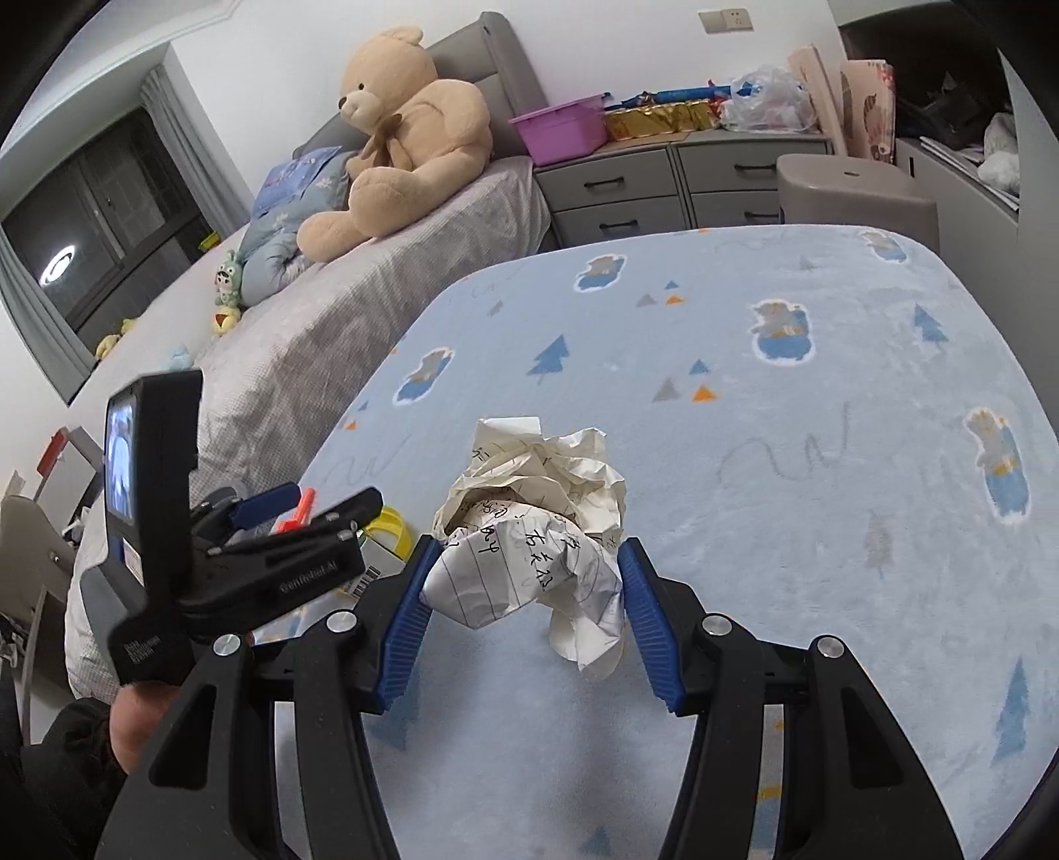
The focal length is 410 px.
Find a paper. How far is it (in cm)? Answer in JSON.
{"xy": [527, 526], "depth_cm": 10.6}
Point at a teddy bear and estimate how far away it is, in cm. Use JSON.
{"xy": [428, 147], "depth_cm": 100.5}
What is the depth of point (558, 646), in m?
0.127
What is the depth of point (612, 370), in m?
0.311
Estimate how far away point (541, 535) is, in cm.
10.7
